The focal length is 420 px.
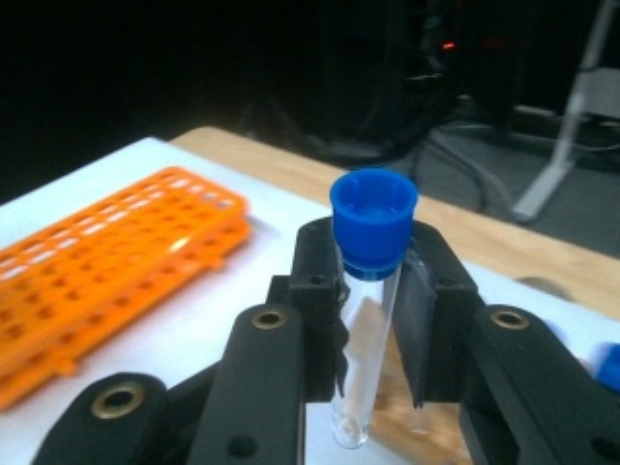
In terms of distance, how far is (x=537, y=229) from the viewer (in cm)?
133.0

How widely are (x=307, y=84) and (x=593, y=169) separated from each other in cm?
113.8

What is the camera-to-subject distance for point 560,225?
1336 mm

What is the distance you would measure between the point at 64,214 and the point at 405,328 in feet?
1.64

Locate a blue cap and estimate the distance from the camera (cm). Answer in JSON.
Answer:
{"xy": [374, 227], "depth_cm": 7.2}

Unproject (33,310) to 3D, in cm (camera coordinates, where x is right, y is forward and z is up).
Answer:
(-19.3, 29.9, -5.5)

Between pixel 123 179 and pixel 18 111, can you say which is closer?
pixel 123 179

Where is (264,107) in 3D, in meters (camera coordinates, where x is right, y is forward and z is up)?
(-0.173, 1.622, 0.480)

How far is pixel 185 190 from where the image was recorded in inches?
16.12

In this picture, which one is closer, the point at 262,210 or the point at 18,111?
the point at 262,210

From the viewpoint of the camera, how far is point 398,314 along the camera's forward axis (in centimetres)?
9.3

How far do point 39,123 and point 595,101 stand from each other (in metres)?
1.69

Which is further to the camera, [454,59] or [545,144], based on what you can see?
[454,59]

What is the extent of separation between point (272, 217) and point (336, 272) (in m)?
0.37

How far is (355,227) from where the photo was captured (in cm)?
7.3

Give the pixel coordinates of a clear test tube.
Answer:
(359, 340)

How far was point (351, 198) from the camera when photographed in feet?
0.25

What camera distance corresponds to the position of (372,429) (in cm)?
24.7

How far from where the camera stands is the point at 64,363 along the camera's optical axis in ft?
0.99
